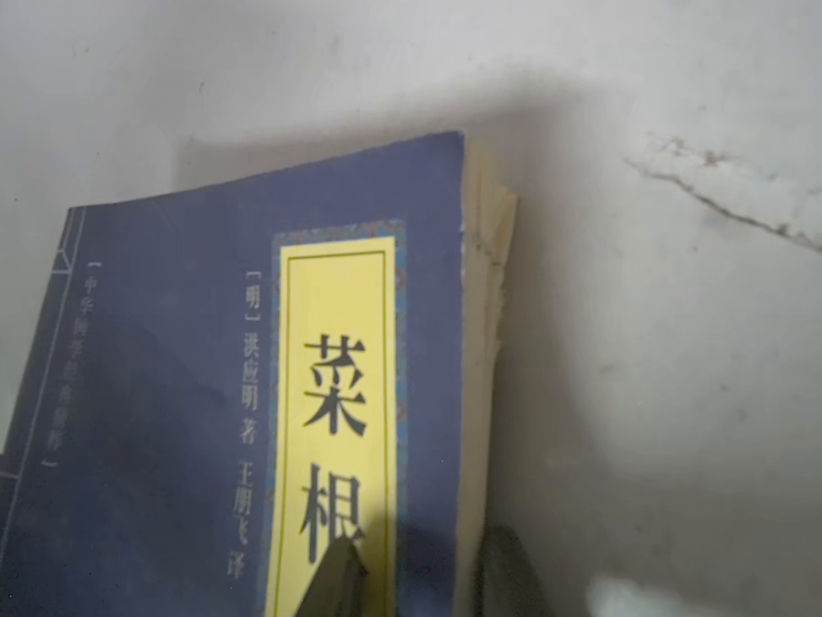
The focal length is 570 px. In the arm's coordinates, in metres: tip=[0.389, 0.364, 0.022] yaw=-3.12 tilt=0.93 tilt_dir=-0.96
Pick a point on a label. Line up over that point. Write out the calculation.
Label: pixel (335, 333)
Going straight down, the gripper lands at: (360, 559)
Error right in the image ≈ -0.004 m
Error up in the image ≈ 0.035 m
Image right, in the arm's axes = (cos(yaw), sin(yaw)) = (cos(-3.12), sin(-3.12)) = (-1.000, -0.022)
Image up, in the arm's axes = (-sin(yaw), cos(yaw)) = (0.022, -1.000)
Move = error right * image right + error up * image up = -0.004 * (-1.000, -0.022) + 0.035 * (0.022, -1.000) = (0.005, -0.035) m
Goal = tip + move = (0.389, 0.364) + (0.005, -0.035) = (0.394, 0.329) m
Length of the move = sqrt(0.005^2 + (-0.035)^2) = 0.035 m
Lined up before the move (within 0.02 m)? 0.035 >= 0.02, so no
